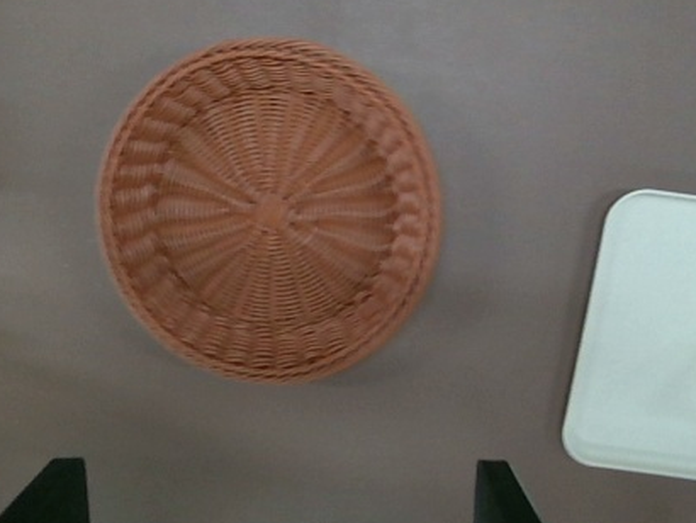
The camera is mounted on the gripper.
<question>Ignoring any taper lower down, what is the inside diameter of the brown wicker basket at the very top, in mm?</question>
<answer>~274 millimeters</answer>
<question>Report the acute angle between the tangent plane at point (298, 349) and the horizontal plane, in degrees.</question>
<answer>~49°</answer>
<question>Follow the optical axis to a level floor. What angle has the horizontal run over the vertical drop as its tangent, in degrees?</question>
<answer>~11°</answer>
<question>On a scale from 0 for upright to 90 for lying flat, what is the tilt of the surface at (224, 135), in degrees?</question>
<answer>~88°</answer>
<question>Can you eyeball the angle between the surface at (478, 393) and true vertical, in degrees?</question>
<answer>~90°</answer>
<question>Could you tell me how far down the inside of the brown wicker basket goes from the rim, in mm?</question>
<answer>~45 millimeters</answer>
